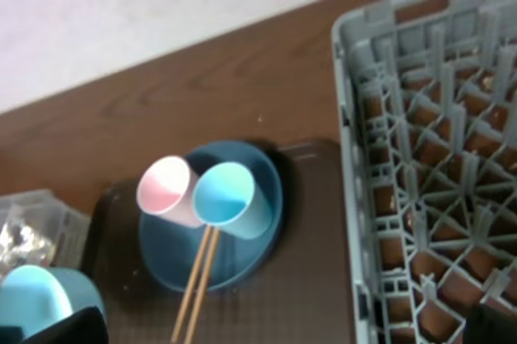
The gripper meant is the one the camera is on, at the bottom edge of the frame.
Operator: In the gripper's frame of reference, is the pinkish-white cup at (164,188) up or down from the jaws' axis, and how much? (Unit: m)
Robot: 0.113 down
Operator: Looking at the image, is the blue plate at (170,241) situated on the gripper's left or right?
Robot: left
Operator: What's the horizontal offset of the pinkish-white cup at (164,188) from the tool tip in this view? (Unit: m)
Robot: 0.149 to the left
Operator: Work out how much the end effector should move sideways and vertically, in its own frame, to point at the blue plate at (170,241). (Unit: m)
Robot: 0.148 to the left / 0.187 down
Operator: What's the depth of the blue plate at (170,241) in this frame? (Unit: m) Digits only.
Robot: 0.504
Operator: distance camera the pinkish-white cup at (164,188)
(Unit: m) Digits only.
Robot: 0.484
